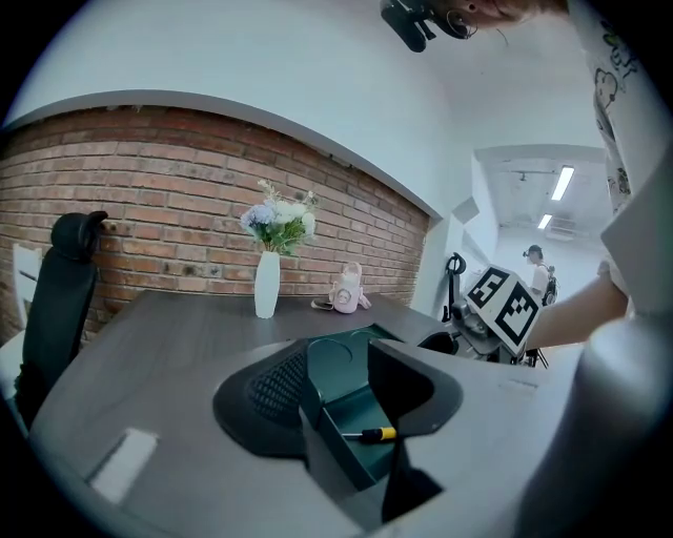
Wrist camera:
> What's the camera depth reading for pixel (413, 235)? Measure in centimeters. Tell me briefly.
116.2 cm.
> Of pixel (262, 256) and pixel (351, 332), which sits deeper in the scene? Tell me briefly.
It would be pixel (262, 256).
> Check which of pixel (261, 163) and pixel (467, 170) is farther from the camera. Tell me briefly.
The farther one is pixel (467, 170).
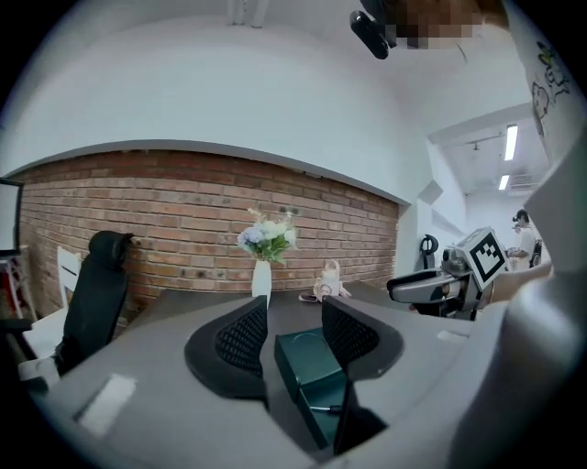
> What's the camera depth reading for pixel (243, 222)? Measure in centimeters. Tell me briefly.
64.7 cm.
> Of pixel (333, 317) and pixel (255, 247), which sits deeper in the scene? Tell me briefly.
It would be pixel (255, 247).
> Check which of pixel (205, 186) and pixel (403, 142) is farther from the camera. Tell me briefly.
The farther one is pixel (403, 142).
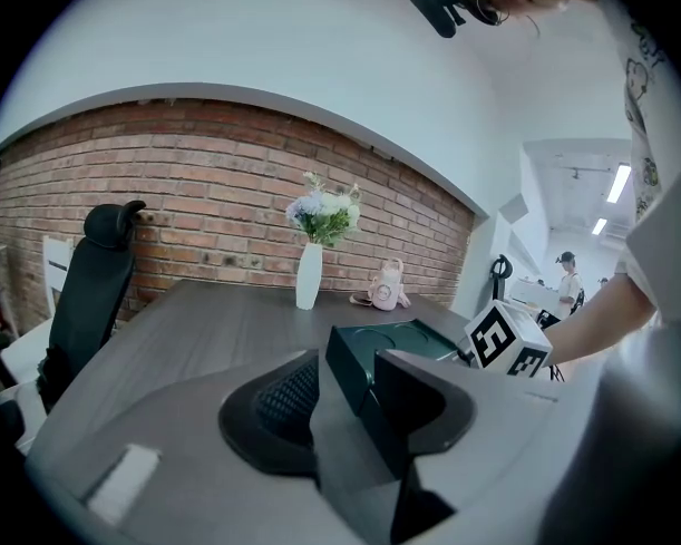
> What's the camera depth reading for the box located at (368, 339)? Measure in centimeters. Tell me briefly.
30.5 cm.
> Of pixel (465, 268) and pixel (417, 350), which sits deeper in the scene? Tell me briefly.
It would be pixel (465, 268).
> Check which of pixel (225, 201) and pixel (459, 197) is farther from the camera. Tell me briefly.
The farther one is pixel (459, 197).
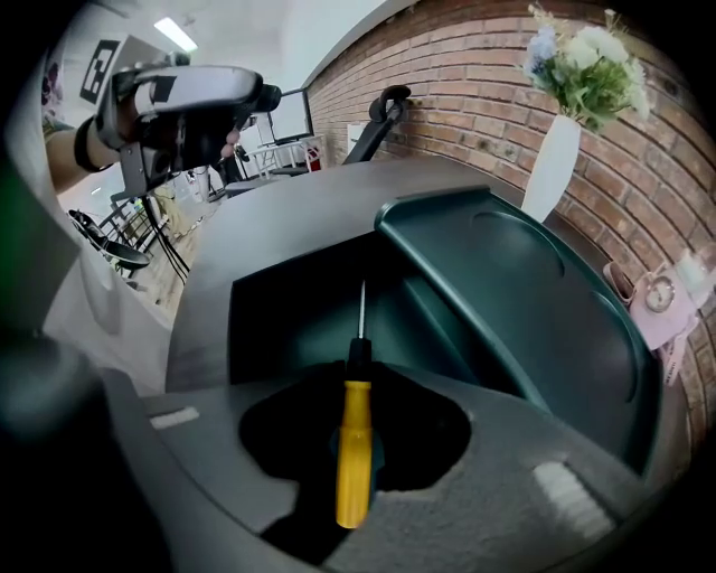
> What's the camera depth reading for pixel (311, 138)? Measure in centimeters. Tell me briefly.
126.5 cm.
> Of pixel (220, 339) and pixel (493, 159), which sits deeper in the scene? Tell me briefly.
It would be pixel (493, 159).
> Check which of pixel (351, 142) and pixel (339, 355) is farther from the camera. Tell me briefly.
The farther one is pixel (351, 142).
